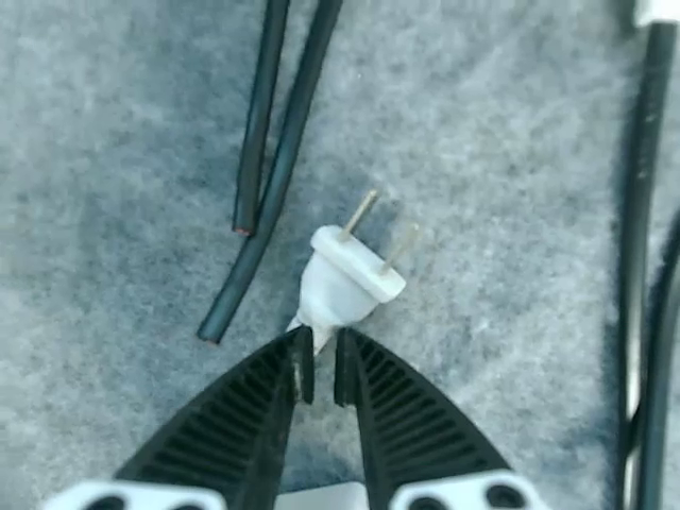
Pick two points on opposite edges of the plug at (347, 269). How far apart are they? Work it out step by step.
Real size ≈ 2.8 cm
Endpoints: (318, 228), (374, 308)
Apparent size = √((374 − 318)² + (308 − 228)²) = 98 px
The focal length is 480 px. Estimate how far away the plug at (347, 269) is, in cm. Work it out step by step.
Distance = focal length × real size / apparent size = 480 × 2.8 / 98 = 13.7 cm
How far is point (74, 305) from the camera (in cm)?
16.7
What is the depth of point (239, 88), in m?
0.15
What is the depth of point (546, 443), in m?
0.14
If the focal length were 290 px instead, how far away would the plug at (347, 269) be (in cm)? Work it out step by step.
Distance = focal length × real size / apparent size = 290 × 2.8 / 98 = 8.3 cm
